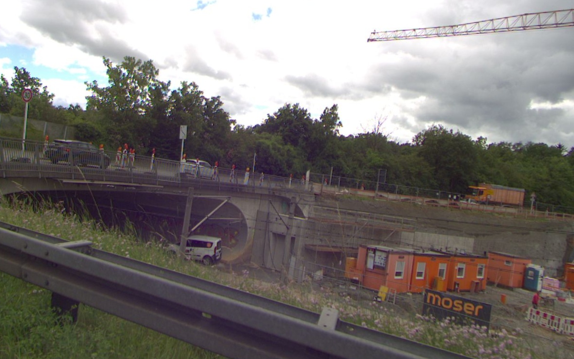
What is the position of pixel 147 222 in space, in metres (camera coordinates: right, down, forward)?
(-11.71, 3.51, 39.29)

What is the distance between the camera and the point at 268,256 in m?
38.3

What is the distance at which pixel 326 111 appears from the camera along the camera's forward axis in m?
74.3

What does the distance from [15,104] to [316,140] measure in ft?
124

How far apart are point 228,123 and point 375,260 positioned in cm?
2991

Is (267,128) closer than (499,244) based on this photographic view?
No

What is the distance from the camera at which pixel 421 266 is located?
3617cm

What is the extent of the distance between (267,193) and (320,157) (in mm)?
28899

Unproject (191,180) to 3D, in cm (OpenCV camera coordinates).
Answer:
(-623, 9, 3049)

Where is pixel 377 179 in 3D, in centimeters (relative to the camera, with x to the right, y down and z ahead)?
(1294, -13, 7158)

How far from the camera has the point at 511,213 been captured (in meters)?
62.8

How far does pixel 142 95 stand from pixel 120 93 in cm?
303

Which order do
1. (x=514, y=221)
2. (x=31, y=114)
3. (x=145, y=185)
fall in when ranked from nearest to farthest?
(x=145, y=185)
(x=31, y=114)
(x=514, y=221)

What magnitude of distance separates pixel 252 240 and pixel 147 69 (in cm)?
2175

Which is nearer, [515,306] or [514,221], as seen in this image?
[515,306]

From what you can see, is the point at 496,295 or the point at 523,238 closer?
the point at 496,295

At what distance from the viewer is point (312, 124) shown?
227ft

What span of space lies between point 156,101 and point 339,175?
98.2 feet

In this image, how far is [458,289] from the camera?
40108 millimetres

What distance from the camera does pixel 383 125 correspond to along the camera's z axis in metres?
77.0

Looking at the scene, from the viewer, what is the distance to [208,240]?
34.9 metres

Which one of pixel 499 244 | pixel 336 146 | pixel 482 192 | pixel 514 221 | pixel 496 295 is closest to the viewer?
pixel 496 295

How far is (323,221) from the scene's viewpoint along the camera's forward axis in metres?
36.1
